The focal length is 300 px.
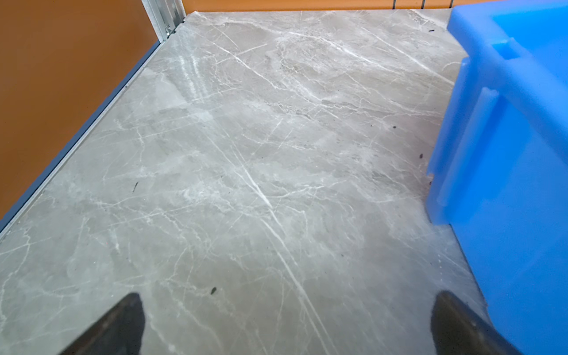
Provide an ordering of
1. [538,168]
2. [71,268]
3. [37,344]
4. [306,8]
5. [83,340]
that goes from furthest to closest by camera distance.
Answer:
[306,8] > [71,268] > [37,344] > [538,168] > [83,340]

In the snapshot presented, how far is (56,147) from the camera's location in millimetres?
320

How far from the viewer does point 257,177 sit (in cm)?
23.0

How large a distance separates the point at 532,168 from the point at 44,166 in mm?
391

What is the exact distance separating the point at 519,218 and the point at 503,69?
57 millimetres

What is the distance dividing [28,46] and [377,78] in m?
0.336

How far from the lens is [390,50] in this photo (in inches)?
12.04

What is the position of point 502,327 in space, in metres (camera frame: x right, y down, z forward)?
(0.105, 0.066, 0.148)

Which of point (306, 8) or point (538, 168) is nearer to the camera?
point (538, 168)

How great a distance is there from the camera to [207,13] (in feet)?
1.364

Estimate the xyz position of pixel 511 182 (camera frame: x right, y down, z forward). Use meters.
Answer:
(0.093, 0.001, 0.119)

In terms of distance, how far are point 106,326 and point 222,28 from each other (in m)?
0.377

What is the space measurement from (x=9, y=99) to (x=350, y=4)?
0.406 m

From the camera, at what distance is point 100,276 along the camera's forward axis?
0.656 feet

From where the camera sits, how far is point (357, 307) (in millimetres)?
169

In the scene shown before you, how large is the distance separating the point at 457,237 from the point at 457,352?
0.104 meters

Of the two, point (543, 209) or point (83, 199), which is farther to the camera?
point (83, 199)

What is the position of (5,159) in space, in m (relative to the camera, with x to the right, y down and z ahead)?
(-0.249, -0.017, 0.274)

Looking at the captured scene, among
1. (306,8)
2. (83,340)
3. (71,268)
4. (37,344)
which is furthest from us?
(306,8)

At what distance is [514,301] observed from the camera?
0.134 meters

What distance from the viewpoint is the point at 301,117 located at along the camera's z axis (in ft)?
0.860

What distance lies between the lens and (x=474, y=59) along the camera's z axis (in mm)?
115

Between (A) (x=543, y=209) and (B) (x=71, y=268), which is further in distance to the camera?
(B) (x=71, y=268)
